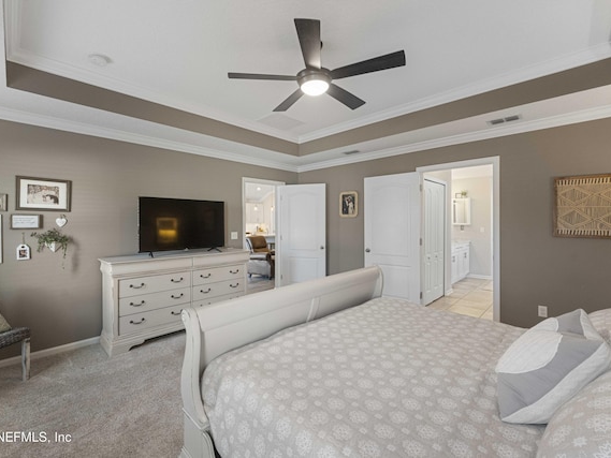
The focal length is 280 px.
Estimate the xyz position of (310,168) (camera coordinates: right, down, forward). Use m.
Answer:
(0.09, -1.14, 5.33)

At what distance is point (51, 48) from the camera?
2.13 meters

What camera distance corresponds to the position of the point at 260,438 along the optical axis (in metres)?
1.08

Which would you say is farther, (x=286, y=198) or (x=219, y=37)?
(x=286, y=198)

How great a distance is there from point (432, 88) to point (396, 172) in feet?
4.80

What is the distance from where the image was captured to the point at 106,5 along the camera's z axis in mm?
1752

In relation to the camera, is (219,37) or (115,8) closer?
(115,8)

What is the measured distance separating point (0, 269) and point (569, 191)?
225 inches

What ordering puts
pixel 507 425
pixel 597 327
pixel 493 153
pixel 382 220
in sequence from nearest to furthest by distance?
pixel 507 425 → pixel 597 327 → pixel 493 153 → pixel 382 220

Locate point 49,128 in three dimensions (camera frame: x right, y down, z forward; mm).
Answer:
(-2689, -1059, 2859)

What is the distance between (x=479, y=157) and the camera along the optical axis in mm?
3554

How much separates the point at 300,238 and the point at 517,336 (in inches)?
143

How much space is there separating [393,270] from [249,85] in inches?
125

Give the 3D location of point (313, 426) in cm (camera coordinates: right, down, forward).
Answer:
(2, 69, 98)

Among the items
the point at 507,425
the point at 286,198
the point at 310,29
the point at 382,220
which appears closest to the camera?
the point at 507,425

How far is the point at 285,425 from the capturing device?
3.35ft

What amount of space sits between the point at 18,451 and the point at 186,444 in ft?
3.64

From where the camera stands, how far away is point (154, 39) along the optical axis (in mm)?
2084

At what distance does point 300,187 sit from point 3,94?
3.74 meters

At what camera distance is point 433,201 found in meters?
4.69

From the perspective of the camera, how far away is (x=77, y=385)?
91.8 inches

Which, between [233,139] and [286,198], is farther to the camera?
[286,198]

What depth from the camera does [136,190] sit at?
347cm
